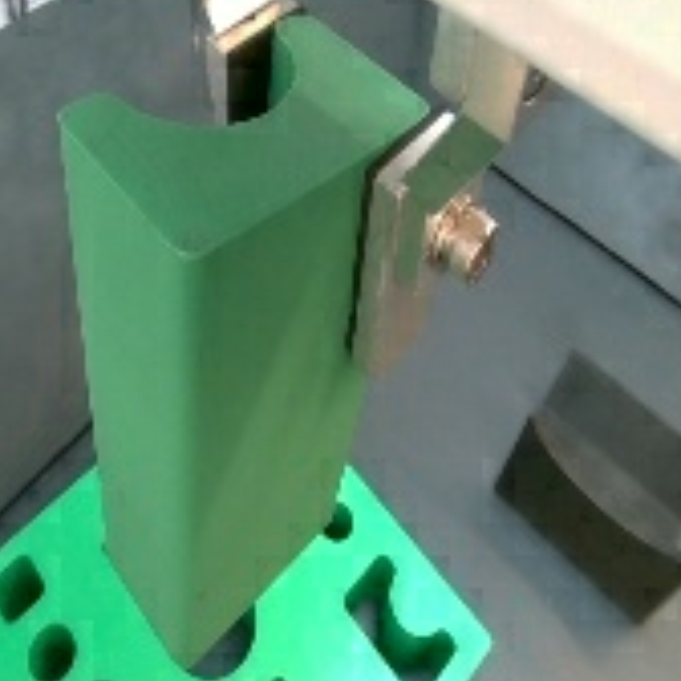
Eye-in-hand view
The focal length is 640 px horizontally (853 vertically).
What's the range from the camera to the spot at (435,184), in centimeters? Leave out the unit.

12.5

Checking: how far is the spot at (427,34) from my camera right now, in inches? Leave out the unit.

27.3

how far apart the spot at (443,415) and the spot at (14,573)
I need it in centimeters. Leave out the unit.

32.3

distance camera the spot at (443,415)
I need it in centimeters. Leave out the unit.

51.3

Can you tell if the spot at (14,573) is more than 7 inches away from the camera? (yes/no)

Yes.

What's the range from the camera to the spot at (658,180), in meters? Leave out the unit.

0.602

